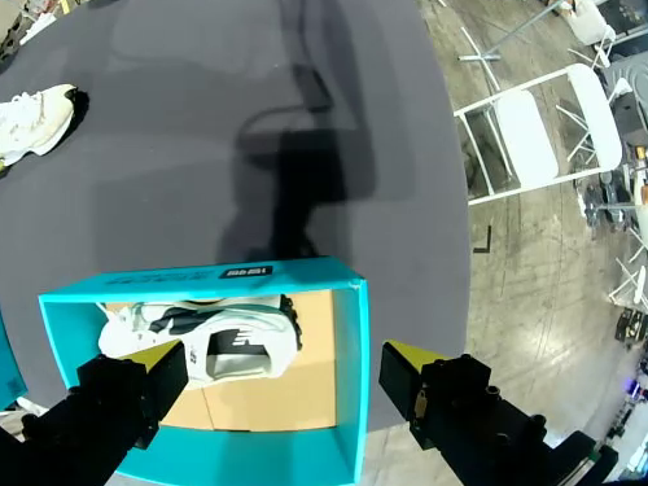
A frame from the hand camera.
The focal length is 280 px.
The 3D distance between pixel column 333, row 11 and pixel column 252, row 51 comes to 16.9 centimeters.
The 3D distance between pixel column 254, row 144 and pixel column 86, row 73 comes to 38.1 centimeters.
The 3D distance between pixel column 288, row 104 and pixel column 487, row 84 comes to 162.9 centimeters.
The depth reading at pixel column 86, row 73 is 28.1 centimeters.
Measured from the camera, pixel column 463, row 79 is 123.8 centimeters away.
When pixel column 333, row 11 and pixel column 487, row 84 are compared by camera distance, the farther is pixel column 487, row 84.
